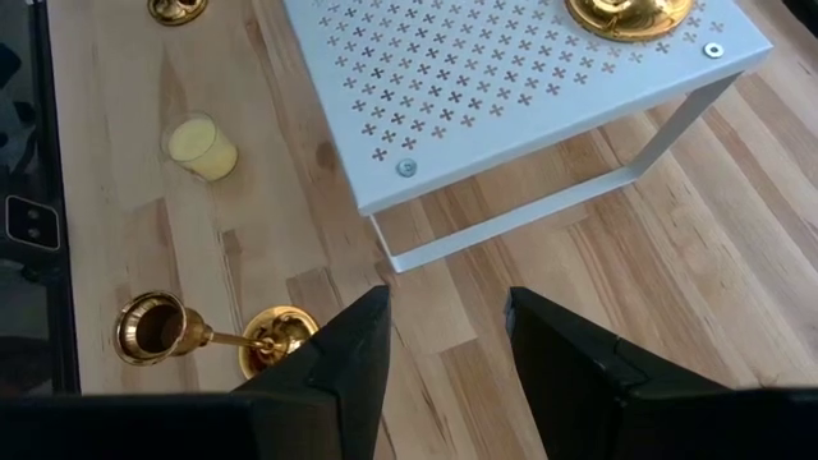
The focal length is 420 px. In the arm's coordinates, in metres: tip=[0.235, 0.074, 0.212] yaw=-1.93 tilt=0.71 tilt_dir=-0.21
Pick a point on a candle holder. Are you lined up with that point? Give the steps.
Candle holder: pixel (162, 330)
Spot straight below the gripper: (467, 354)
Offset right in the picture ≈ -0.142 m
Offset up in the picture ≈ 0.001 m
Picture right, in the arm's axes = (cos(yaw), sin(yaw)) = (cos(-1.93), sin(-1.93)) = (-0.352, -0.936)
Picture up, in the arm's axes = (-sin(yaw), cos(yaw)) = (0.936, -0.352)
Move = offset right × picture right + offset up × picture up = -0.142 × (-0.352, -0.936) + 0.001 × (0.936, -0.352) = (0.051, 0.133) m
Target = tip + move = (0.235, 0.074) + (0.051, 0.133) = (0.286, 0.207) m
Distance to move = √(0.051² + 0.133²) = 0.142 m
Lined up (within 0.02 m)? 0.142 ≥ 0.02, so no
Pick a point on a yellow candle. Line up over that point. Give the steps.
Yellow candle: pixel (202, 151)
Spot straight below the gripper: (467, 354)
Offset right in the picture ≈ -0.218 m
Offset up in the picture ≈ 0.164 m
Picture right, in the arm's axes = (cos(yaw), sin(yaw)) = (cos(-1.93), sin(-1.93)) = (-0.352, -0.936)
Picture up, in the arm's axes = (-sin(yaw), cos(yaw)) = (0.936, -0.352)
Move = offset right × picture right + offset up × picture up = -0.218 × (-0.352, -0.936) + 0.164 × (0.936, -0.352) = (0.230, 0.146) m
Target = tip + move = (0.235, 0.074) + (0.230, 0.146) = (0.465, 0.220) m
Distance to move = √(0.230² + 0.146²) = 0.272 m
Lined up to begin with (within 0.02 m)? 0.272 ≥ 0.02, so no
